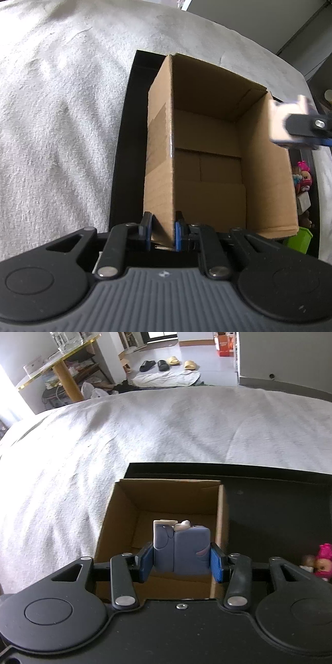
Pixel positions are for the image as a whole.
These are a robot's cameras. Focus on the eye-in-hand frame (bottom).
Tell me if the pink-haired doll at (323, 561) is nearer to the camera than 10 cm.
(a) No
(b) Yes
a
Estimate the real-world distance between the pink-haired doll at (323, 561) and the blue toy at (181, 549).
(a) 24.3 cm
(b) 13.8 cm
a
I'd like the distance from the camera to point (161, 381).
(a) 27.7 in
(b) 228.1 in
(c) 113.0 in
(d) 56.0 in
d
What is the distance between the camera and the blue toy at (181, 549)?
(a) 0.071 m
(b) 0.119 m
b
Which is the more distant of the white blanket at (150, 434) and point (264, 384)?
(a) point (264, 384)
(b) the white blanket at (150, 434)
a
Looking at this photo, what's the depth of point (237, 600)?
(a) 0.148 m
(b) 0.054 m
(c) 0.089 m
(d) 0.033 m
b
